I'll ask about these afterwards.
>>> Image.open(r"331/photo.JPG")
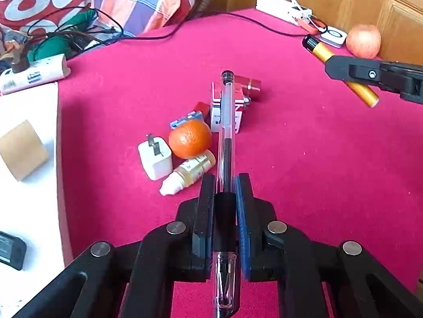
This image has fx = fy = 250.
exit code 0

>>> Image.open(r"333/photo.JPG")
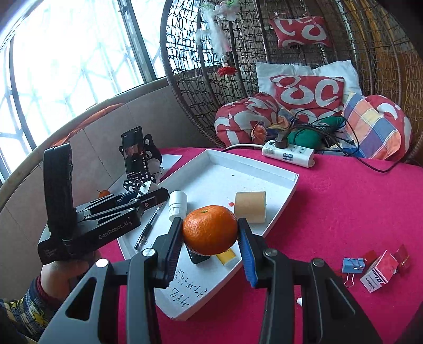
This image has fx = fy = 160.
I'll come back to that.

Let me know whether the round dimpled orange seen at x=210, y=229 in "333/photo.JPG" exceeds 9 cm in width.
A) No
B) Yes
A
